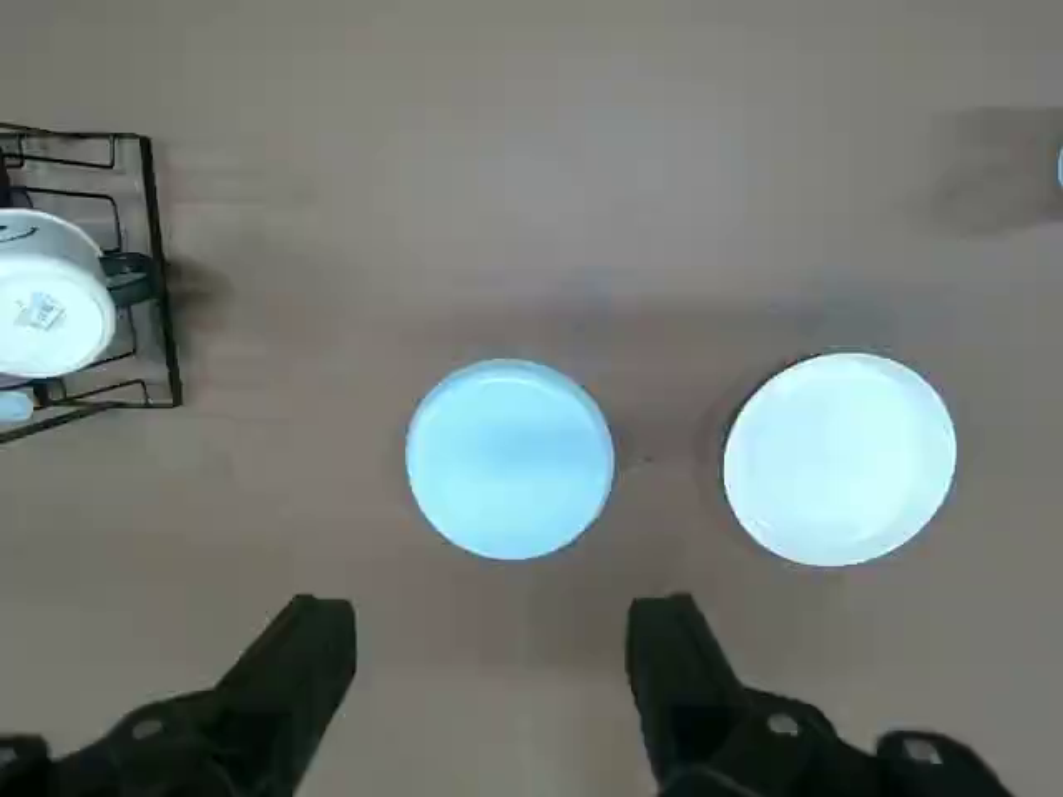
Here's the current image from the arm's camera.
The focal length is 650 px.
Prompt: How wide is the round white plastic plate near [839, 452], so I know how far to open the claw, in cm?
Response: 18.8

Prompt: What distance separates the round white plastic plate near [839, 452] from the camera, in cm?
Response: 54.0

